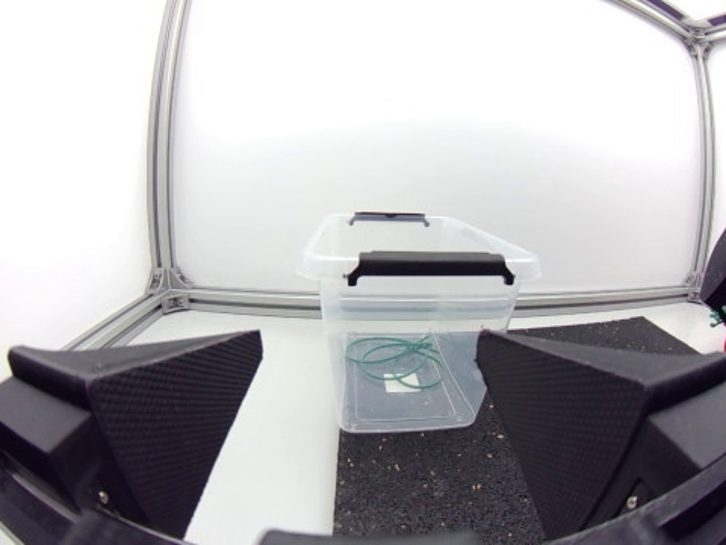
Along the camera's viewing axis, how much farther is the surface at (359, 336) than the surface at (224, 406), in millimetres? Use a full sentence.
In this image, the surface at (359, 336) is behind the surface at (224, 406) by roughly 192 mm.
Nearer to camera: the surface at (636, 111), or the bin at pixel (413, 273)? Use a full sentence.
In the depth comparison of the surface at (636, 111) and the bin at pixel (413, 273), the closer one is the bin at pixel (413, 273).
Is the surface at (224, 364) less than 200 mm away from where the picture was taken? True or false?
True
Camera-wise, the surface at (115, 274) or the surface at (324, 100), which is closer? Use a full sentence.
Comparing how far the surface at (115, 274) and the surface at (324, 100) are from the camera, the nearer is the surface at (115, 274).
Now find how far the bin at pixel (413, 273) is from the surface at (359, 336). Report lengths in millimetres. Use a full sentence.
A straight line from the surface at (359, 336) to the bin at pixel (413, 273) would be 71 mm long.
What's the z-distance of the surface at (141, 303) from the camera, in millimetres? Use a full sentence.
The range from the camera to the surface at (141, 303) is 522 mm.
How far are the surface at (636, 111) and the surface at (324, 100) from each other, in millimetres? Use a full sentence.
The surface at (636, 111) and the surface at (324, 100) are 715 mm apart.
